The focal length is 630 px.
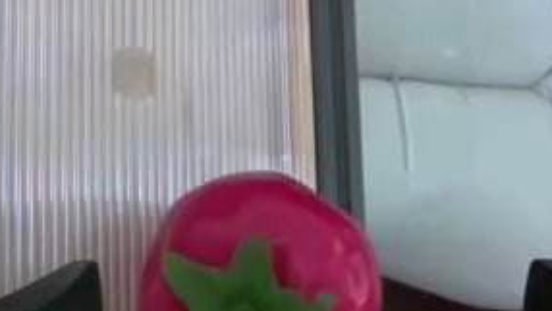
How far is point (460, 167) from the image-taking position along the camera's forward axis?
561mm

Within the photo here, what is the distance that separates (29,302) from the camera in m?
0.08

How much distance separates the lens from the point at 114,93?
19.6 cm

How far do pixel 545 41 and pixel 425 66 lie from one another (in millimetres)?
113

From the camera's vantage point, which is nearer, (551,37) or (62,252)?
(62,252)

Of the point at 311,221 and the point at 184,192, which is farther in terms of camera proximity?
the point at 184,192

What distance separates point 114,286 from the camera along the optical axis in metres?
0.19

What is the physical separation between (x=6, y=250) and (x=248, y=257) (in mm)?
78

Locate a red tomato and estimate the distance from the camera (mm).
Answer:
[259,300], 139 mm

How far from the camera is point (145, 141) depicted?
7.84 inches

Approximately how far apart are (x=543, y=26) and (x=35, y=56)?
0.51 meters

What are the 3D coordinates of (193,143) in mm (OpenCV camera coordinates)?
(-28, -4, 208)

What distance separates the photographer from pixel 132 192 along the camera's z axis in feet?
0.64

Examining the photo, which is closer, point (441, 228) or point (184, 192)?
point (184, 192)

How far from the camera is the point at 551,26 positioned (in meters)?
0.58

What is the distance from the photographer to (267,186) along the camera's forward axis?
14.8 cm

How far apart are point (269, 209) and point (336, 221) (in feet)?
0.06

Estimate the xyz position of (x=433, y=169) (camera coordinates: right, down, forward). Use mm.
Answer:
(138, 12, 554)
